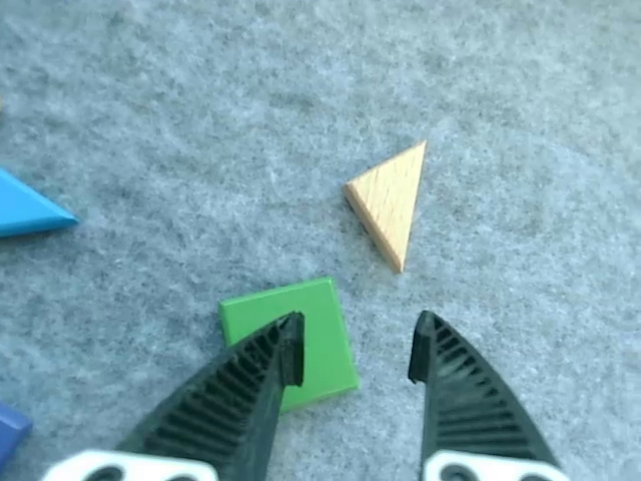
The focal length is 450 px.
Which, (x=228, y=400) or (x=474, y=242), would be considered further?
(x=474, y=242)

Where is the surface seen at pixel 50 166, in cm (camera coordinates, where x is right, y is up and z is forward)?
(-8.6, 2.3, 13.8)

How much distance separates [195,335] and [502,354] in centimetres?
10.3

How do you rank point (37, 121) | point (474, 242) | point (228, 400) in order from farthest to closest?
point (474, 242) > point (37, 121) > point (228, 400)

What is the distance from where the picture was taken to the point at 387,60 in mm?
172

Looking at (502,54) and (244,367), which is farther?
(502,54)

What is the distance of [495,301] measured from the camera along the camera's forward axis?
0.528 feet

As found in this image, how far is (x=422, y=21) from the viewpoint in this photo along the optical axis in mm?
180

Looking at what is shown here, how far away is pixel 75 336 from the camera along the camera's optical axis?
0.427 ft

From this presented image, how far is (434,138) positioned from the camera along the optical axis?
0.169 metres

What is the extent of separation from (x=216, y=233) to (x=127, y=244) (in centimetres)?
2.6

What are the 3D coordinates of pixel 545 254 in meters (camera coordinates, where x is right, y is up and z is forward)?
(0.079, -0.005, 0.168)

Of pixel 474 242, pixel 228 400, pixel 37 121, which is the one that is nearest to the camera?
pixel 228 400

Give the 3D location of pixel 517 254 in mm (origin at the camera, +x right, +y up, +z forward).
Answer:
(68, -5, 166)

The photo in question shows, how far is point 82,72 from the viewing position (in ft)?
0.480

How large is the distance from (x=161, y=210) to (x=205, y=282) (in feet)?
0.087

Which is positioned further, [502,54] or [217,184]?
[502,54]

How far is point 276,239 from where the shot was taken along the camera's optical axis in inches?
5.85

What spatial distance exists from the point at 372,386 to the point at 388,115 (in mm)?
96

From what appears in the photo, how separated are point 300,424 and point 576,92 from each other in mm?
170

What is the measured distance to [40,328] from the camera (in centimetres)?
12.9

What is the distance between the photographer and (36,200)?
4.99 inches

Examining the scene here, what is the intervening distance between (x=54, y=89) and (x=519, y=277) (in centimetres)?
16.8
